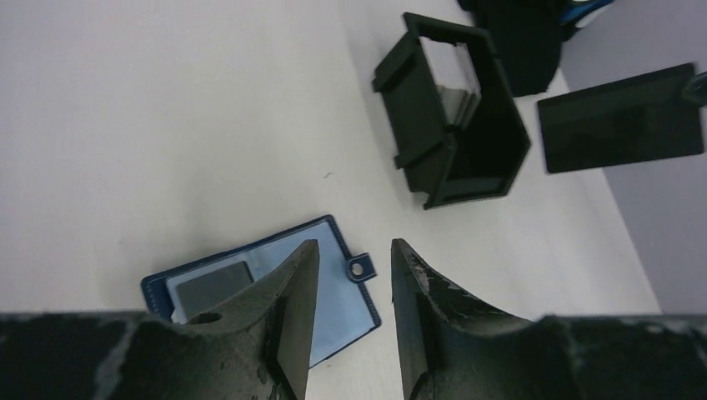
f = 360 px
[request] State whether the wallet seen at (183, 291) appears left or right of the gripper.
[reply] Going by the photo, left.
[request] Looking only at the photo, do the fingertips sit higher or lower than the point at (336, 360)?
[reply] The fingertips are higher in the photo.
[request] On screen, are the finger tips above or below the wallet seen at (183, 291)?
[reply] The finger tips appear above the wallet seen at (183, 291) in the image.
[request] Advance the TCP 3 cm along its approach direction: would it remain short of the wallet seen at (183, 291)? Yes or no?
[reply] no
